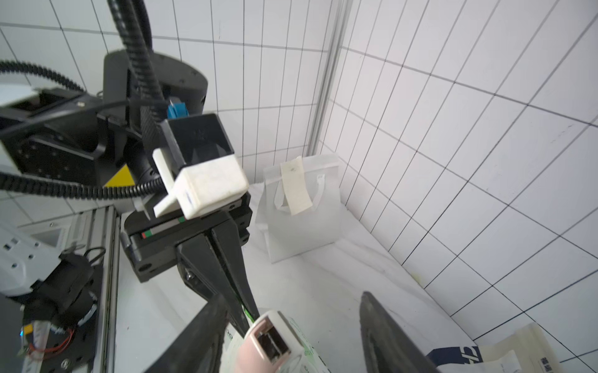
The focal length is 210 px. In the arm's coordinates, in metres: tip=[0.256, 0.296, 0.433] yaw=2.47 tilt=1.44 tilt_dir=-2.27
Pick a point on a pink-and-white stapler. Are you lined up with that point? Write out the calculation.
Pink-and-white stapler: at (268, 345)
Where the gripper would land if it went straight down: (278, 349)
Gap right in the image: about -0.005 m
Gap up in the image: about 0.002 m
Image right, in the arm's axes = (cos(yaw), sin(yaw)) = (cos(2.47), sin(2.47)) = (-0.783, 0.622)
Image up, in the arm's axes = (-sin(yaw), cos(yaw)) = (-0.622, -0.783)
Move = gap right * image right + gap up * image up = -0.005 * (-0.783, 0.622) + 0.002 * (-0.622, -0.783) = (0.003, -0.005) m
Target = tip + move = (0.256, 0.296) + (0.003, -0.005) = (0.259, 0.291) m
Length of the move = sqrt(0.003^2 + (-0.005)^2) = 0.006 m
Lined up (within 0.02 m)? 0.006 < 0.02, so yes
